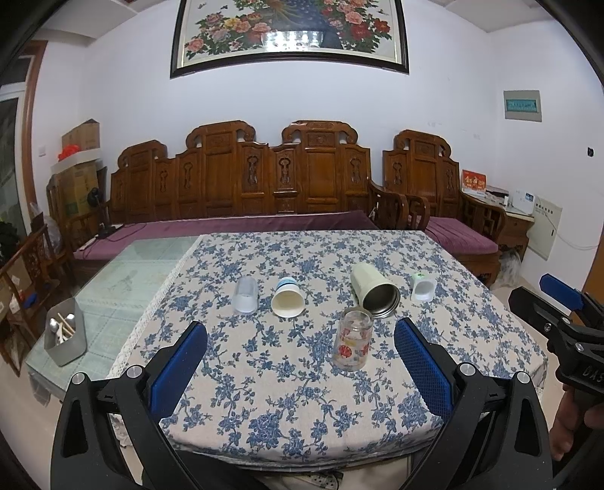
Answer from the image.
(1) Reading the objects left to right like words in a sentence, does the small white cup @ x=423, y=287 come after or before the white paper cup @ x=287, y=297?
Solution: after
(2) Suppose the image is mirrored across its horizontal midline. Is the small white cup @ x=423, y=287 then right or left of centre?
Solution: right
